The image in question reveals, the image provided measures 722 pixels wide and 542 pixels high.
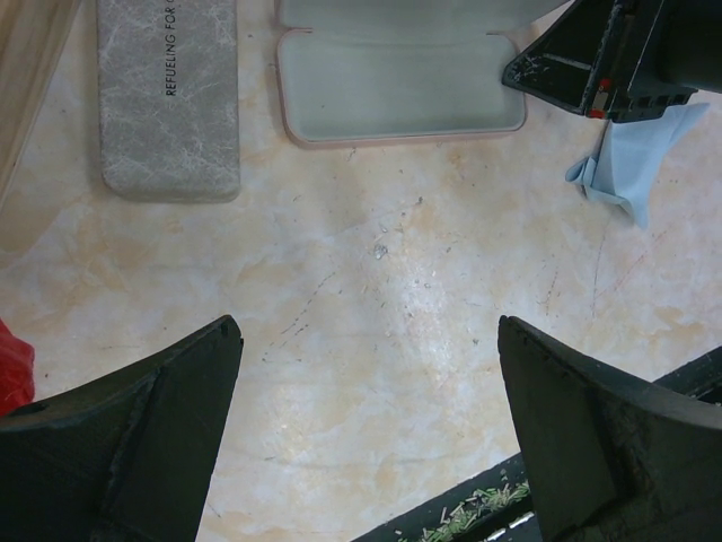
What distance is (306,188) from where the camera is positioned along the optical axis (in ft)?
0.889

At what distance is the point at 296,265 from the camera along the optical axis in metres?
0.268

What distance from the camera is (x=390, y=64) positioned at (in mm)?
287

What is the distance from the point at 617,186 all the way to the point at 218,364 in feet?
1.016

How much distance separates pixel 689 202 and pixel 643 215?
53mm

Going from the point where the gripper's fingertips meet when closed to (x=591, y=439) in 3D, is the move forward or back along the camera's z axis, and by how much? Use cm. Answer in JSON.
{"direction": "back", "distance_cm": 6.3}

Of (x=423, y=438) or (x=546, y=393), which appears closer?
(x=546, y=393)

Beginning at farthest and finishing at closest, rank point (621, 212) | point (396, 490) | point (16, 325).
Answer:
point (621, 212), point (396, 490), point (16, 325)

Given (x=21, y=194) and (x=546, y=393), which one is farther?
(x=21, y=194)

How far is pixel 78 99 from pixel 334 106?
143 millimetres

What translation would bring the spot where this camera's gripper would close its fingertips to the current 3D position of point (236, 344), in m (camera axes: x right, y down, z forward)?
(-0.044, 0.005, -0.003)

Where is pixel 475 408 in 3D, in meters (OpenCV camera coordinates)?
(0.073, 0.092, 0.297)

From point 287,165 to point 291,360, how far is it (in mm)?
118

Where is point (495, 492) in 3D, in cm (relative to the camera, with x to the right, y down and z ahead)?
(9.4, 16.1, 31.8)

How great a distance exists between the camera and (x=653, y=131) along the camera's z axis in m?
0.330

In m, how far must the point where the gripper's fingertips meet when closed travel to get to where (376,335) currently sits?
0.133

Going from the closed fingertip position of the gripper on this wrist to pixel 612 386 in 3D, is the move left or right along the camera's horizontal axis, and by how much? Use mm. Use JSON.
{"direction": "right", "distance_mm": 48}

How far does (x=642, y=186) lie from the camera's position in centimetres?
32.8

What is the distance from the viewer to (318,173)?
0.273 meters

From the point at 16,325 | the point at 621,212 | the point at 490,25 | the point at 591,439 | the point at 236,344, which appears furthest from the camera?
the point at 621,212

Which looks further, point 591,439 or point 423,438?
point 423,438

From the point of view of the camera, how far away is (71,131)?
0.780 ft

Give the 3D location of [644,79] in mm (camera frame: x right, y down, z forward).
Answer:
(138, -95, 217)

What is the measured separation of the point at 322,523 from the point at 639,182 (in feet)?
1.064

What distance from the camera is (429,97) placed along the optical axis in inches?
11.51

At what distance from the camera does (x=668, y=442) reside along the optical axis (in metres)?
0.064

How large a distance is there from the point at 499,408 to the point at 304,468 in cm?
13.6
